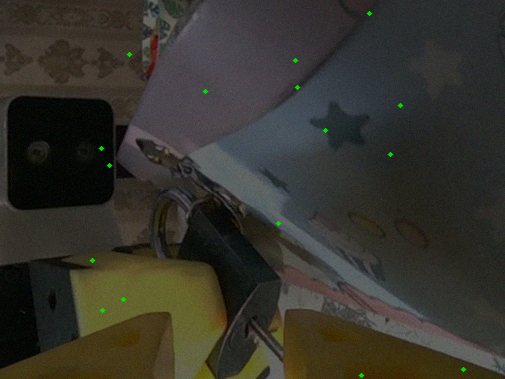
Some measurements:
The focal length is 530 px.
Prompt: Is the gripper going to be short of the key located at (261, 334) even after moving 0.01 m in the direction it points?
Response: Yes.

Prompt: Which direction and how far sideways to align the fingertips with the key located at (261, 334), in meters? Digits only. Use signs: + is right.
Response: +0.008

